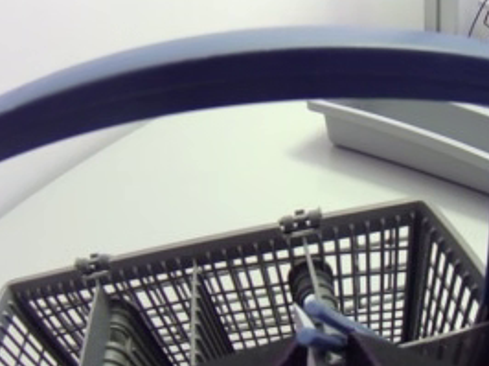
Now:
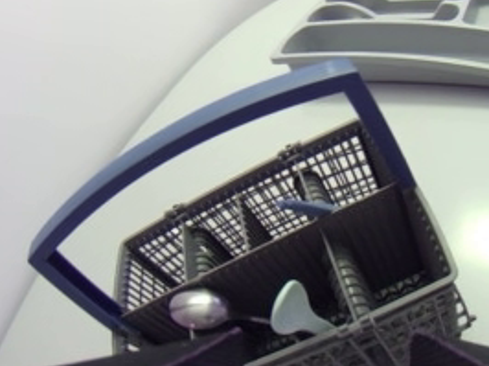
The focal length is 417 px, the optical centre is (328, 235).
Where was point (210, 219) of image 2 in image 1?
[143, 293]
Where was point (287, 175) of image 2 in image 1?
[284, 259]
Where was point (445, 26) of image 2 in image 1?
out of view
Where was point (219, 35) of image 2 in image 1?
hidden
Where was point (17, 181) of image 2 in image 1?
out of view
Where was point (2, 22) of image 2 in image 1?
out of view
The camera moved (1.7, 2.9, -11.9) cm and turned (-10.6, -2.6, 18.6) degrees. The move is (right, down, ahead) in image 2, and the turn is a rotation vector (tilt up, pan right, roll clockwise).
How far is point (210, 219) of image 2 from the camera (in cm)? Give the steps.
Match in image 1: (143, 293)
Lens distortion: too large to triangulate
Depth by eye ≈ 31.7 cm
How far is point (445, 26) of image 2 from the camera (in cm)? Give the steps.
Match in image 1: out of view, so can't triangulate
Depth by eye ≈ 45.7 cm
